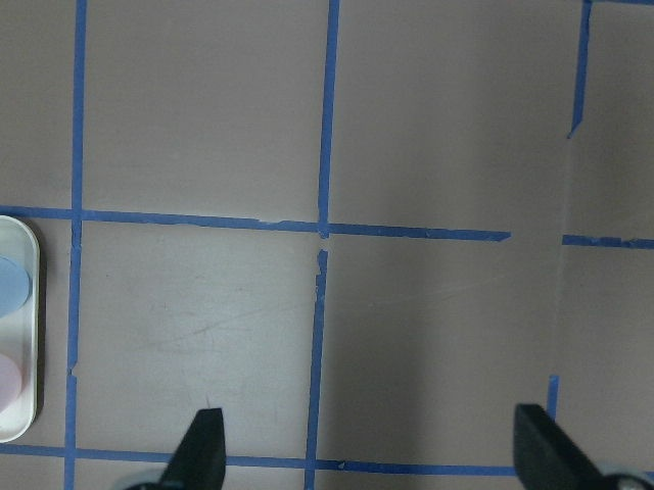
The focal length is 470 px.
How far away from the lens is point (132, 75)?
17.89 inches

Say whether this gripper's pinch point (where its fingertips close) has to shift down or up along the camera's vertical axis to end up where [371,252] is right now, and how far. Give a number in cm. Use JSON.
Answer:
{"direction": "up", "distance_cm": 5.2}

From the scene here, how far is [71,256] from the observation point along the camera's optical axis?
464 millimetres

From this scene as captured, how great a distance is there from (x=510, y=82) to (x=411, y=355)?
0.287m

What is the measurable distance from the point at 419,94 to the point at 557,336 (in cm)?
27.8

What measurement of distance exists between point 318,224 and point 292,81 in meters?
0.140

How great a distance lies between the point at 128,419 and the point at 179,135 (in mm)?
287

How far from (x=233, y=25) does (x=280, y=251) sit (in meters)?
0.222

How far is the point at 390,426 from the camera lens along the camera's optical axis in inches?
18.90

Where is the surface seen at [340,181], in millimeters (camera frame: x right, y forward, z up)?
(11, 465, 65)

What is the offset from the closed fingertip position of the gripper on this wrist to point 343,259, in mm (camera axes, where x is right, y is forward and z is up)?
(1, 309, 45)

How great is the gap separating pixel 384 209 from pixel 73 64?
0.331 m

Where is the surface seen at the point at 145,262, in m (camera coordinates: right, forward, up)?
(-0.181, 0.466, -0.016)

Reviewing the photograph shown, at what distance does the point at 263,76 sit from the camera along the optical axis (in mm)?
457

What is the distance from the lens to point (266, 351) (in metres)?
0.474

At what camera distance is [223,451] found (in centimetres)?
14.6

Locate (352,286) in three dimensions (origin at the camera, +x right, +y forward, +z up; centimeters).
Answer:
(2.2, 47.1, -3.9)

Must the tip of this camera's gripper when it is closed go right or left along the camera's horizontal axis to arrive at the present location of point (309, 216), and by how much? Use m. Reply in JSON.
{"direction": "left", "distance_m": 0.033}

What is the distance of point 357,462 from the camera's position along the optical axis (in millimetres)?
482

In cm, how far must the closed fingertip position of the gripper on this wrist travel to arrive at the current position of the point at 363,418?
34.0

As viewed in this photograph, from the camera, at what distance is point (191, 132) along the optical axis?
1.506 ft

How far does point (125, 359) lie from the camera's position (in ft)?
1.547
